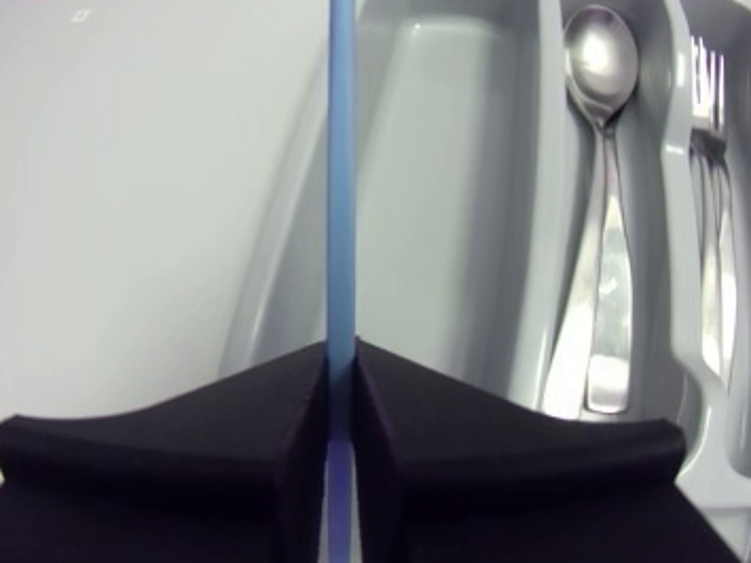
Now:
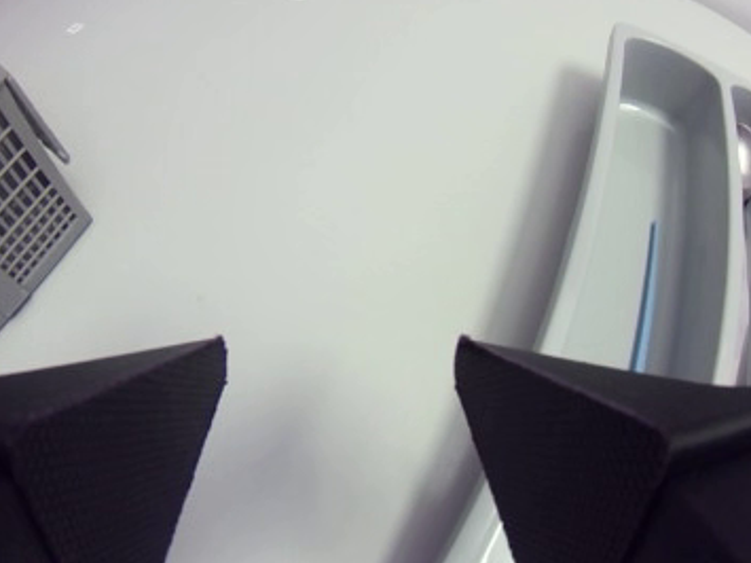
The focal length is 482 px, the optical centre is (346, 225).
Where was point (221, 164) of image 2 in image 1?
[0, 230]
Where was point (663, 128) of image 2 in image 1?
[484, 39]
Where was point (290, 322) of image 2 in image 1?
[51, 387]
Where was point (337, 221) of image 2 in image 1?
[83, 269]
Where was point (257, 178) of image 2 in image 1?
[24, 238]
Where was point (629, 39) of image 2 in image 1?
out of view
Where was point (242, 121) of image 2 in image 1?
[17, 178]
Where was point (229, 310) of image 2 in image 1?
[9, 381]
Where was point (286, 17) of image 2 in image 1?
[66, 45]
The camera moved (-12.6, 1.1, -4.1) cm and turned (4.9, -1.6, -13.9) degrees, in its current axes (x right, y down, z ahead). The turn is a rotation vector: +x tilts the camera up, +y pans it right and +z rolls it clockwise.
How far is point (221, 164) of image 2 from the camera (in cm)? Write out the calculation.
Same point in image 1: (0, 230)
Lens distortion: too large to triangulate
Estimated depth ≈ 28.8 cm
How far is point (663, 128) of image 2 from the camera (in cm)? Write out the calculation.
Same point in image 1: (484, 39)
Lens distortion: too large to triangulate
Estimated depth ≈ 29.1 cm
